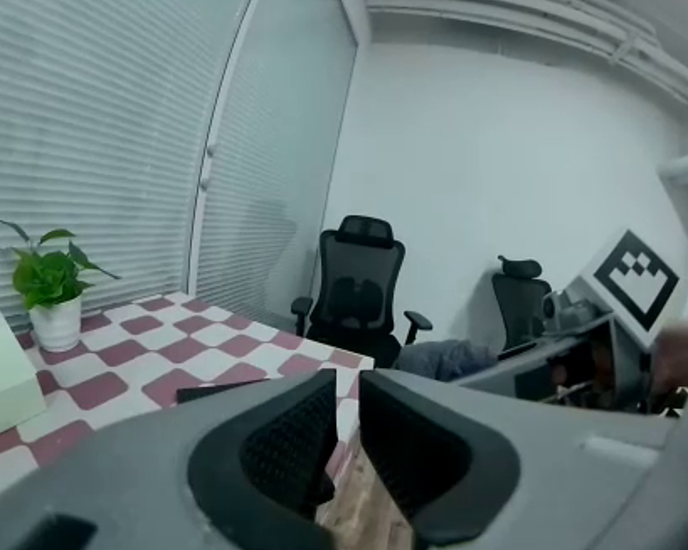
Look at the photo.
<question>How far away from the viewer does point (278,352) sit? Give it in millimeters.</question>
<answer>515 millimeters</answer>
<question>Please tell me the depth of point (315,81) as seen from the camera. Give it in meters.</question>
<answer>1.159 meters</answer>
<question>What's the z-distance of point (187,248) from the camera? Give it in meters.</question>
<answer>0.722 meters</answer>
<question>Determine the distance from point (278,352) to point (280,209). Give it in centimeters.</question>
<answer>86.1 centimeters</answer>
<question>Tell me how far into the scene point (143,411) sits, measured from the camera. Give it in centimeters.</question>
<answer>28.3 centimeters</answer>
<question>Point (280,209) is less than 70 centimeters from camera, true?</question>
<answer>no</answer>
